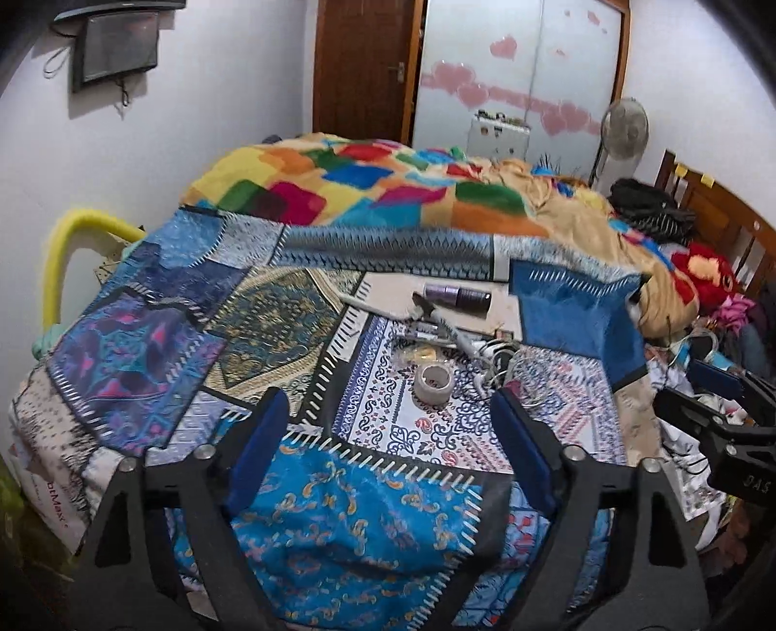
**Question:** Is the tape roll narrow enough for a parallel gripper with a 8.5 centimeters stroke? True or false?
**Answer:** true

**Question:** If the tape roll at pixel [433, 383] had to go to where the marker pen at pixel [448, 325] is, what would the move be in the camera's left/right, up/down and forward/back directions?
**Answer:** 2.1 centimeters right, 5.5 centimeters up, 3.9 centimeters forward

